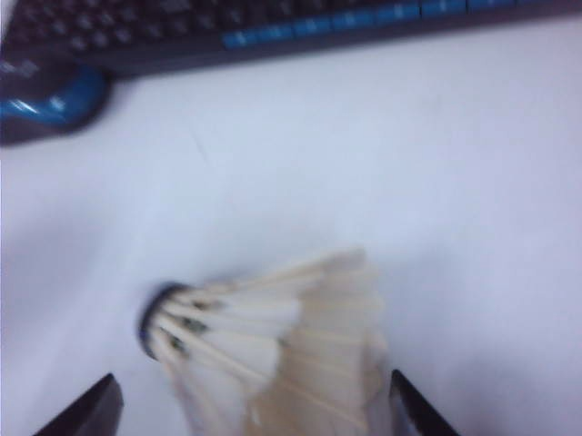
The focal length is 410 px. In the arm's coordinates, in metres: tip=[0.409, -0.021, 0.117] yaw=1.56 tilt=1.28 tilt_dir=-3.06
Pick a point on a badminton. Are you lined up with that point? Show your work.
Badminton: pixel (274, 349)
Going straight down, the gripper lands at: (305, 424)
Error right in the image ≈ -0.009 m
Error up in the image ≈ 0.023 m
Image right, in the arm's axes = (cos(yaw), sin(yaw)) = (cos(1.56), sin(1.56)) = (0.011, 1.000)
Image up, in the arm's axes = (-sin(yaw), cos(yaw)) = (-1.000, 0.011)
Move = error right · image right + error up · image up = -0.009 · (0.011, 1.000) + 0.023 · (-1.000, 0.011) = (-0.023, -0.009) m
New position = tip + move = (0.409, -0.021) + (-0.023, -0.009) = (0.386, -0.030) m
Length of the move = √((-0.023)² + (-0.009)²) = 0.025 m
Lined up (within 0.02 m)? 0.025 ≥ 0.02, so no
